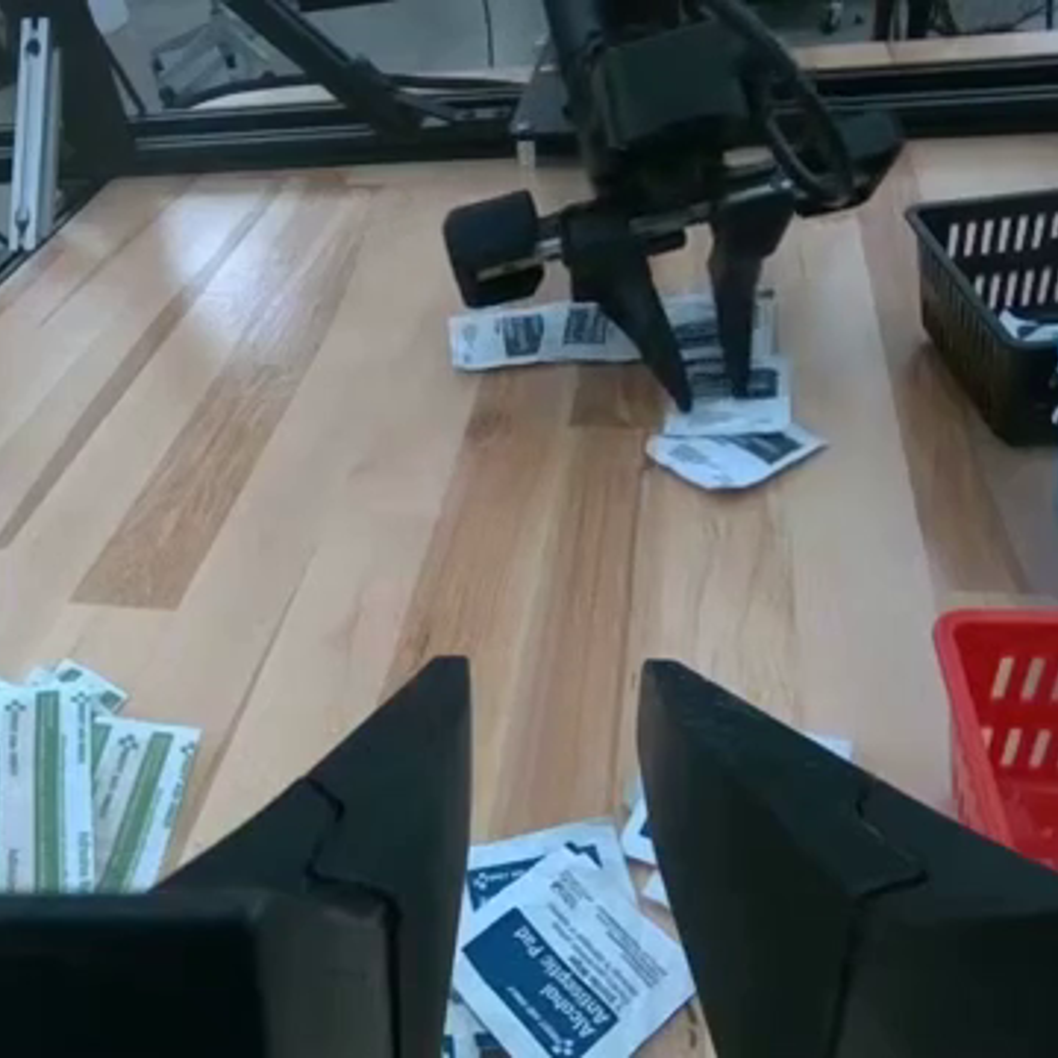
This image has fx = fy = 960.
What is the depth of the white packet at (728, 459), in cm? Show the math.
True size ≈ 5.7 cm
Opposite edges: (663, 465), (813, 452)
Size in the image = sqrt((813 - 663)^2 + (465 - 452)^2) = 151 px
Depth = focal length * true size / size in the image = 960 * 5.7 / 151 = 36.2 cm
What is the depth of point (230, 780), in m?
0.29
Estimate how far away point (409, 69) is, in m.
0.65
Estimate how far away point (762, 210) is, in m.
0.37
